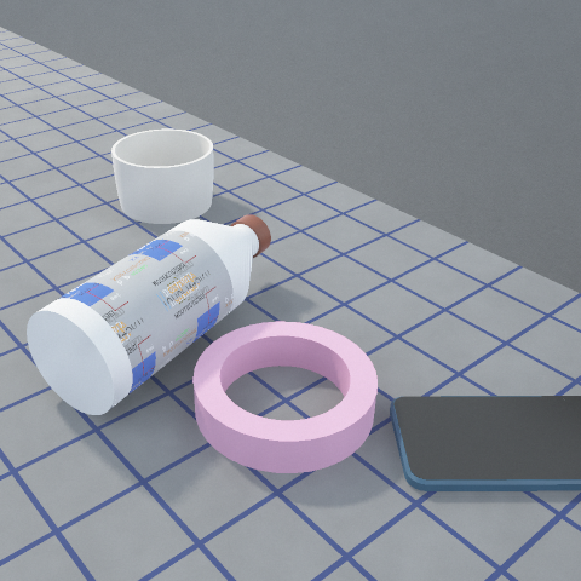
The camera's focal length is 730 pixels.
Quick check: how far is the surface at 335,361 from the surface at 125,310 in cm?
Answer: Approx. 13.1 cm
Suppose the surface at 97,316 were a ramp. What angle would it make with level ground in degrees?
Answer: Approx. 25 degrees
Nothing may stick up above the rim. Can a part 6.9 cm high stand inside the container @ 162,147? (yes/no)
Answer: No
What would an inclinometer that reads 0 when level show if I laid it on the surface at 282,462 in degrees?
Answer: Approx. 90 degrees
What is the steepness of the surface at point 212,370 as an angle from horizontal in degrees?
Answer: Approx. 0 degrees
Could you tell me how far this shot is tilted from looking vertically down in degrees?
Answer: Approx. 57 degrees
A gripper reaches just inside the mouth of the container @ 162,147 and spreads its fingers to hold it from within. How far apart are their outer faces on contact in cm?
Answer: Approx. 8.3 cm
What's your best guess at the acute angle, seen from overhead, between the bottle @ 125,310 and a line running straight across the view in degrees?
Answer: Approx. 58 degrees
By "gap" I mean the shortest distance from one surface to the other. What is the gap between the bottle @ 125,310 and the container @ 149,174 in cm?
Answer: Approx. 8.8 cm
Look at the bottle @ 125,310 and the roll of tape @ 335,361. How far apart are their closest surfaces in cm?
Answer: Approx. 1.3 cm
